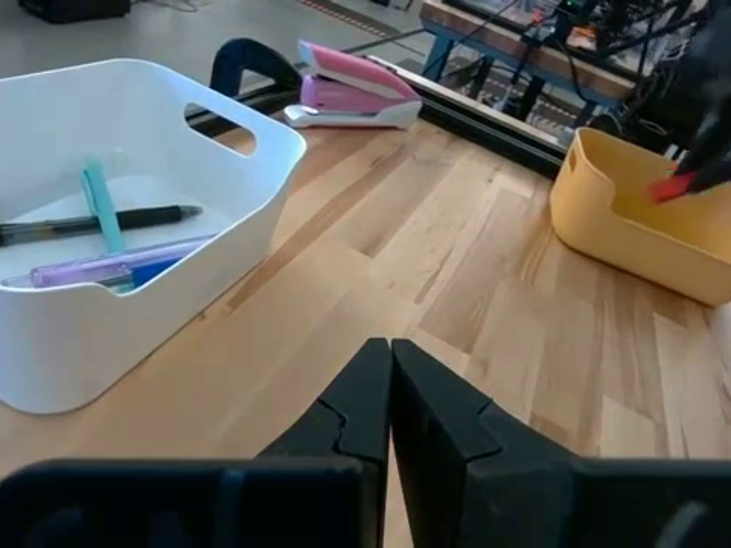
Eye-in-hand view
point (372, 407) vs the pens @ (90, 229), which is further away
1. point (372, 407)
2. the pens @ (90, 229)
2.
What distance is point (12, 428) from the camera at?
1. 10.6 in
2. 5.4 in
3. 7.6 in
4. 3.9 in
3.
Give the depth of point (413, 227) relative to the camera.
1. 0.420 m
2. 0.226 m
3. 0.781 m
1.
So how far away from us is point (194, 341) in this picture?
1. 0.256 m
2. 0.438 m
1.
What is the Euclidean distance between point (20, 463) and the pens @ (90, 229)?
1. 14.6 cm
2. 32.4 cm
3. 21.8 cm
1.
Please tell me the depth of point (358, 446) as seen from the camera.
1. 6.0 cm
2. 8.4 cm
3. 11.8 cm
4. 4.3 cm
1.
